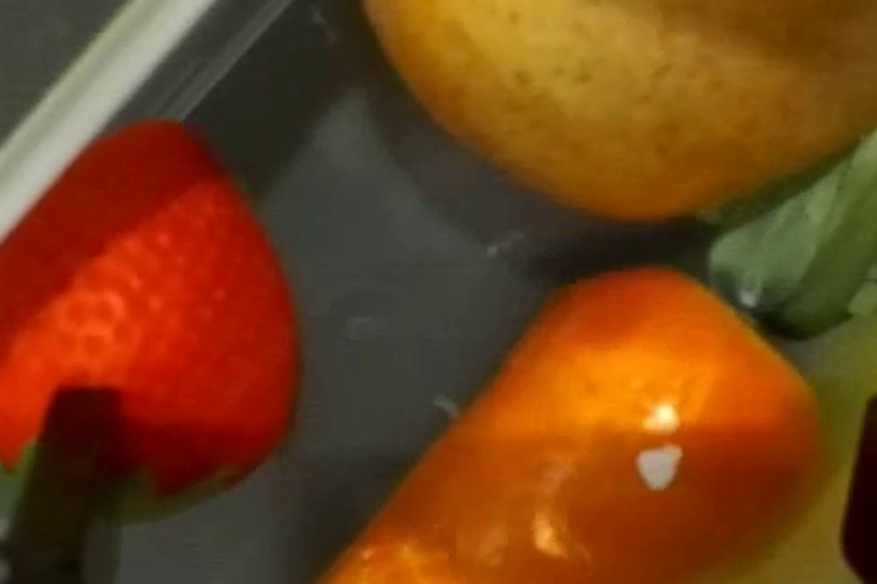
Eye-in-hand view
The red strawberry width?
4.2cm
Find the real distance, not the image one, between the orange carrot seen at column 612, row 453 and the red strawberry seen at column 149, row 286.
6.2cm
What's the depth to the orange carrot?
17.1cm
